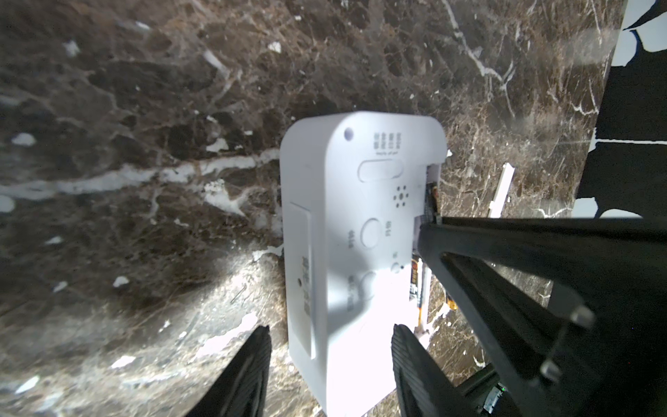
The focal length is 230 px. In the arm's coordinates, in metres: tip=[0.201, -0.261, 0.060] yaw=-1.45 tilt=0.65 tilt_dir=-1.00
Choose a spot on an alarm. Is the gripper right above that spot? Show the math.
Alarm: at (354, 223)
Going straight down, the gripper lands at: (322, 329)
Gap right in the picture ~ 0.012 m
Gap up in the picture ~ 0.043 m
Picture right, in the arm's axes = (cos(yaw), sin(yaw)) = (cos(-1.45), sin(-1.45)) = (0.121, -0.993)
Picture up, in the arm's axes = (-sin(yaw), cos(yaw)) = (0.993, 0.121)
Move = gap right * picture right + gap up * picture up = 0.012 * (0.121, -0.993) + 0.043 * (0.993, 0.121) = (0.044, -0.007) m
Target = tip + move = (0.201, -0.261) + (0.044, -0.007) = (0.245, -0.268) m
Distance to move = sqrt(0.044**2 + (-0.007)**2) = 0.045 m
Lined up (within 0.02 m)? 0.045 >= 0.02, so no
